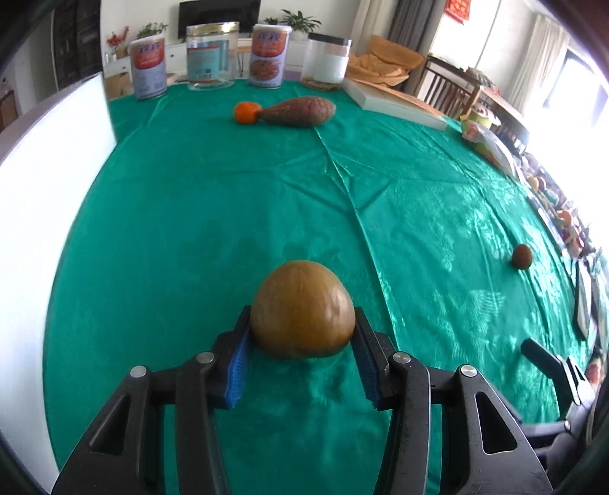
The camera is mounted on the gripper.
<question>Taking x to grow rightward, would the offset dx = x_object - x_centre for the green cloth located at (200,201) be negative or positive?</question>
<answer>Negative</answer>
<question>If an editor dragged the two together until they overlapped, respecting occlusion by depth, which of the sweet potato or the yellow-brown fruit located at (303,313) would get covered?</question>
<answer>The sweet potato</answer>
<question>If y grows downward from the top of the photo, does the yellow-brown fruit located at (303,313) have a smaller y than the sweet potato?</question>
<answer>No</answer>
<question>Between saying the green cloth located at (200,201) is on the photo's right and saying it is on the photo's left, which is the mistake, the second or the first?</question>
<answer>The first</answer>
